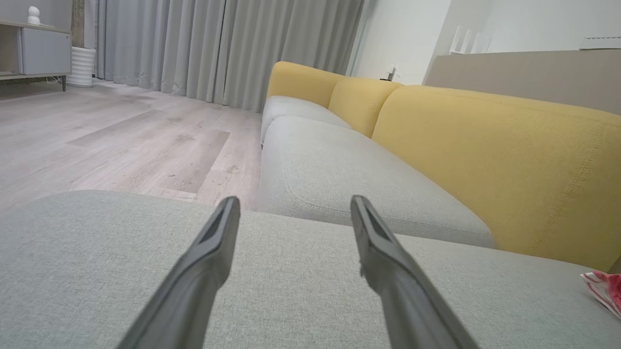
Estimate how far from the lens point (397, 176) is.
Point (397, 176) sits about 0.82 metres away.
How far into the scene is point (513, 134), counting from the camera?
About 0.78 metres from the camera.
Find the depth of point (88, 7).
Estimated at 2.85 metres.
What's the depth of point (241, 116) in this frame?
Estimated at 3.07 metres.
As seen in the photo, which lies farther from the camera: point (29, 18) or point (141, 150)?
Point (29, 18), by depth.
